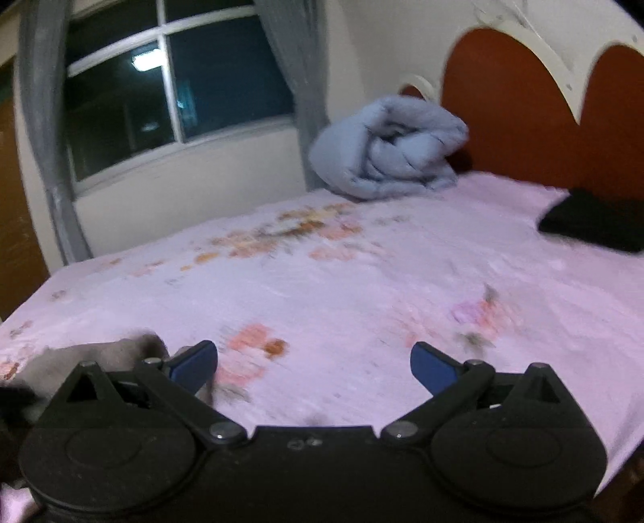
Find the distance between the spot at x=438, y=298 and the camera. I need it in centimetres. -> 35.5
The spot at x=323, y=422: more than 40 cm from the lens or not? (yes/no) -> no
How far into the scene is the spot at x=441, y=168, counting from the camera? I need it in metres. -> 0.938
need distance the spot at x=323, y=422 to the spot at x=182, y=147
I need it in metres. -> 1.879
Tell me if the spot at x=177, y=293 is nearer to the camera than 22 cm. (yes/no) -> no
